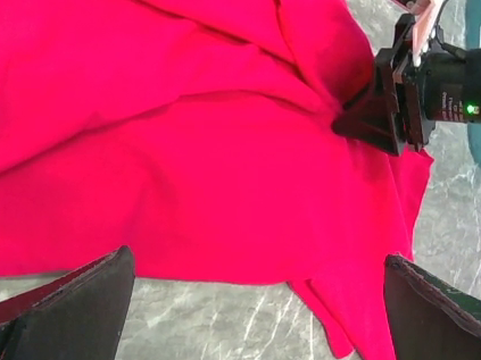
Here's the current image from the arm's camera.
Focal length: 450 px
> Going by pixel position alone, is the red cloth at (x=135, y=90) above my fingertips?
Yes.
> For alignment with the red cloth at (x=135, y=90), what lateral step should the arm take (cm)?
Should be 9.0 cm left.
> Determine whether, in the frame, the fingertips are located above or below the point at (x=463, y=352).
In the frame, the fingertips are above the point at (x=463, y=352).
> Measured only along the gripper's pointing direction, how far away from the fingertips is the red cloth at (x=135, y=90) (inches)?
About 6.7 in.
